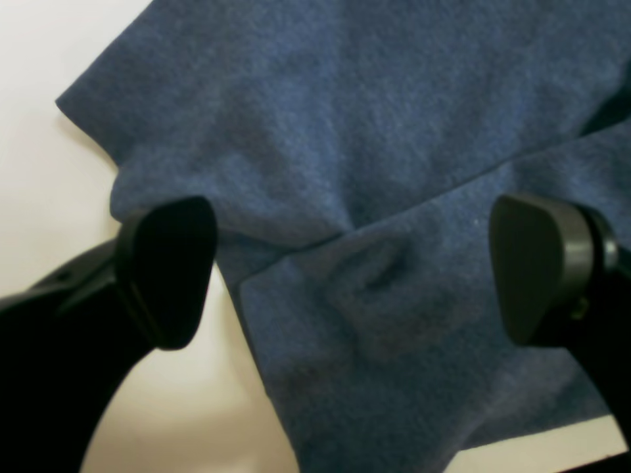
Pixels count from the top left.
The point at (x=325, y=385) is how far from the camera in centimetres?
Answer: 18.6
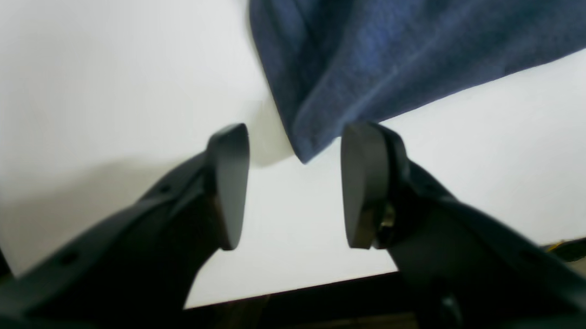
The point at (x=374, y=0) is how far from the camera in centimetres?
Answer: 14.7
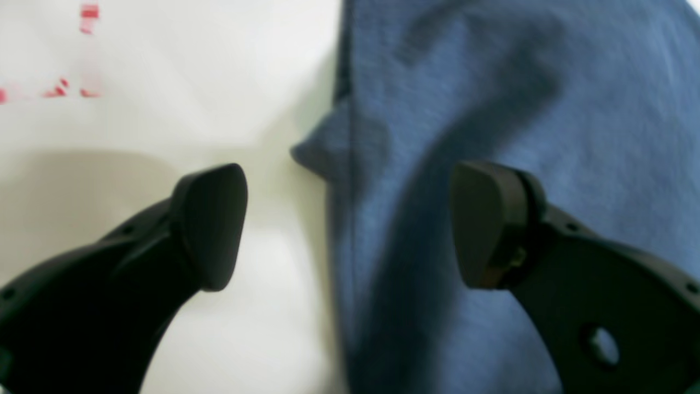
The point at (x=556, y=137) is how far from the camera in centimetres?
Answer: 17.4
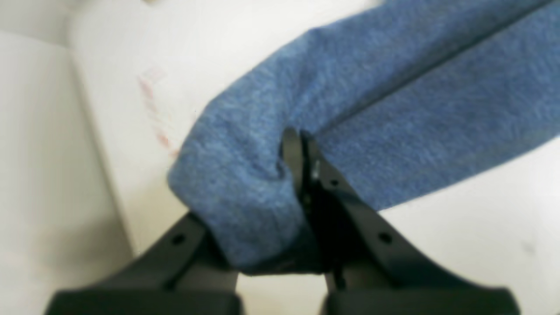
The point at (x=78, y=13) is how far from the camera in centimetres?
Answer: 53.9
